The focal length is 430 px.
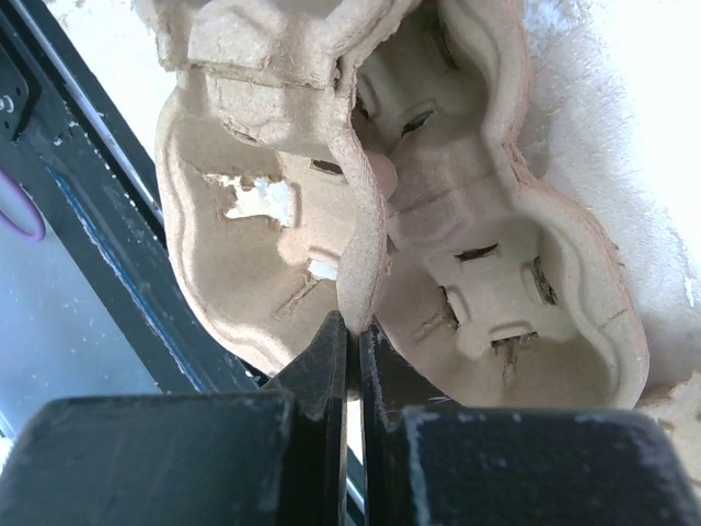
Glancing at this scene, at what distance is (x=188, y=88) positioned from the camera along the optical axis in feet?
0.45

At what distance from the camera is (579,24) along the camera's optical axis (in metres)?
0.17

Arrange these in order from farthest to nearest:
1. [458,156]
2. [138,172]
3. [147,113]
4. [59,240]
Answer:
[59,240], [138,172], [147,113], [458,156]

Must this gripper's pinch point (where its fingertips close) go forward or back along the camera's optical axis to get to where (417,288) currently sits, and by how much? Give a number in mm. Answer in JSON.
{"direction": "forward", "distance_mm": 30}

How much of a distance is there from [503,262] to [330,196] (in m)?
0.08

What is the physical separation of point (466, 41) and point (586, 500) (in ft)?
0.46

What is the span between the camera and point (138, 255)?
345mm

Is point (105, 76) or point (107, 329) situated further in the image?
point (107, 329)

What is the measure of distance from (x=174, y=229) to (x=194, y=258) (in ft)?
0.04

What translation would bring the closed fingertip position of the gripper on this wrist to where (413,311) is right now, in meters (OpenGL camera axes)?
(0.024, 0.001, -0.028)

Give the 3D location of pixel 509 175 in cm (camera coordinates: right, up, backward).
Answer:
(5.0, 3.1, -14.2)

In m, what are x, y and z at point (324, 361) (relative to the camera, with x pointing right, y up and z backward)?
(-0.008, -0.021, -0.098)

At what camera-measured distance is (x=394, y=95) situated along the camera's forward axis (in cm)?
16.9

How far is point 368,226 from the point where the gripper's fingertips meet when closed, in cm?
4.7

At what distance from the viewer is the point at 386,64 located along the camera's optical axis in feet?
0.54

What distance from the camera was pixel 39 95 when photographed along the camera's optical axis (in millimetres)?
337

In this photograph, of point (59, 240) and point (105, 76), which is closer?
point (105, 76)

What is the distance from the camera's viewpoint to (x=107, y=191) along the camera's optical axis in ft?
1.11

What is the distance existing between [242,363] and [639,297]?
0.26m

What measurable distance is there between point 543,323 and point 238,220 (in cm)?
13.5

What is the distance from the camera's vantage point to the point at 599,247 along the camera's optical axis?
5.32 inches

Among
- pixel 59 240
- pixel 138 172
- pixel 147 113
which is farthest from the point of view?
pixel 59 240

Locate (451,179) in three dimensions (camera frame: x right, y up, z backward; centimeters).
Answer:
(3.2, 3.2, -15.1)

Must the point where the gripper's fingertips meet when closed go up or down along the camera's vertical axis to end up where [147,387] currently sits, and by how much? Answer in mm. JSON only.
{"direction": "down", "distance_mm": 92}

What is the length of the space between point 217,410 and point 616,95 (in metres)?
0.19

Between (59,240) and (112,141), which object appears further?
(59,240)

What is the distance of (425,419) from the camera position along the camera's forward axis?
0.03m
